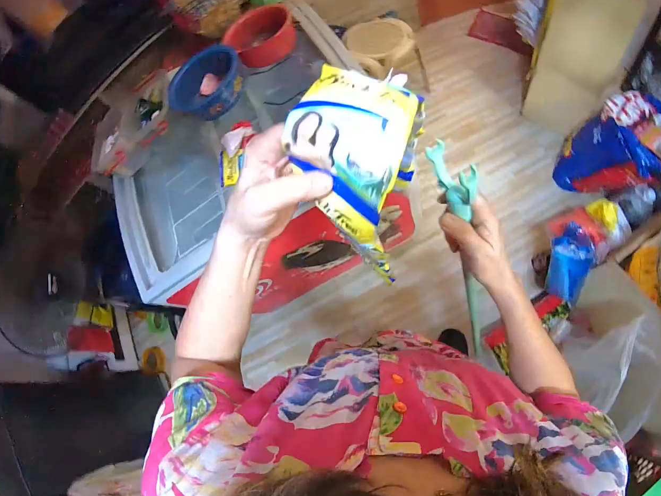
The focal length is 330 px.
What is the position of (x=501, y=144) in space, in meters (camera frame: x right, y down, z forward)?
(0.778, -0.483, 1.296)

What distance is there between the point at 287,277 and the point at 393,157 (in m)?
0.844

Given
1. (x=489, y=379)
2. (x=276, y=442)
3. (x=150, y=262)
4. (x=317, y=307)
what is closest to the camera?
(x=276, y=442)

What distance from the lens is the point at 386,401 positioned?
26.0cm

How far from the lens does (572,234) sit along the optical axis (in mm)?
732

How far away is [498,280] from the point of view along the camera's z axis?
0.312 meters

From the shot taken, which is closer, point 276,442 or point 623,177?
point 276,442

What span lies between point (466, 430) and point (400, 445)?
0.060 m

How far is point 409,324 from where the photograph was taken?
56.49 inches

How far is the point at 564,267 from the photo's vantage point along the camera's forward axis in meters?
0.773

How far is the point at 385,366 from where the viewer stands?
0.313m

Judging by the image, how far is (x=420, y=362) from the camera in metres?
0.333

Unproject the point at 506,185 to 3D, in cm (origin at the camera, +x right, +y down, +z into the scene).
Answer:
(76.4, -28.0, 125.6)

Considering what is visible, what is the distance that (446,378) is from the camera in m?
0.296

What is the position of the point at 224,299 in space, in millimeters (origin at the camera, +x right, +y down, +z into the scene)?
(-102, 49, 299)

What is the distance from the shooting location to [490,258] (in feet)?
0.994

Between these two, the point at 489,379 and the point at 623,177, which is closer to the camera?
the point at 489,379

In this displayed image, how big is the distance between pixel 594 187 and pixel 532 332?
3.618 ft

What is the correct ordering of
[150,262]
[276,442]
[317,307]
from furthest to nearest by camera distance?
[317,307] → [150,262] → [276,442]

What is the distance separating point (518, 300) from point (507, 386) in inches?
3.89

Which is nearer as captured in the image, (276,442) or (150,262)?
(276,442)

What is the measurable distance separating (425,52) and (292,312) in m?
1.521

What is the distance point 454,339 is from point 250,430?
109.2 centimetres
